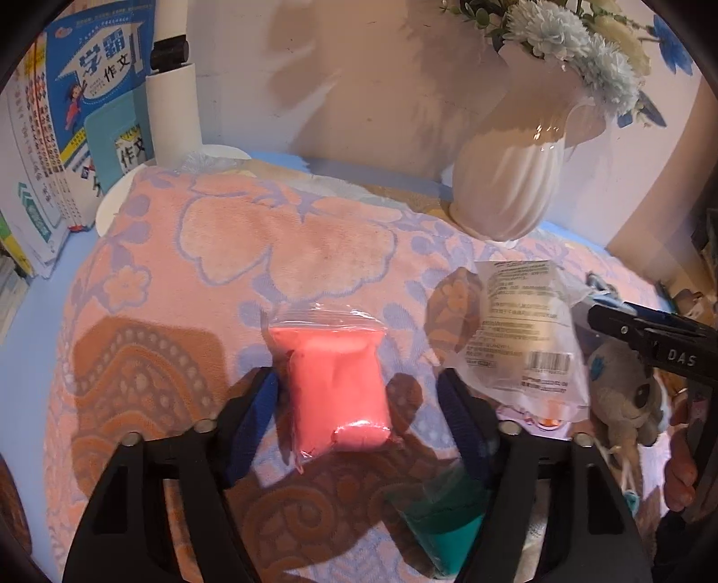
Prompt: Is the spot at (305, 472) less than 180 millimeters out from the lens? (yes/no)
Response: yes

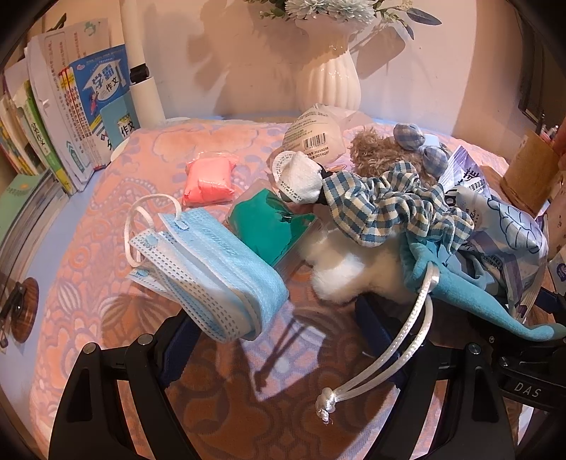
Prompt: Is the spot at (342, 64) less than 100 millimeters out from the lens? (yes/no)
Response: no

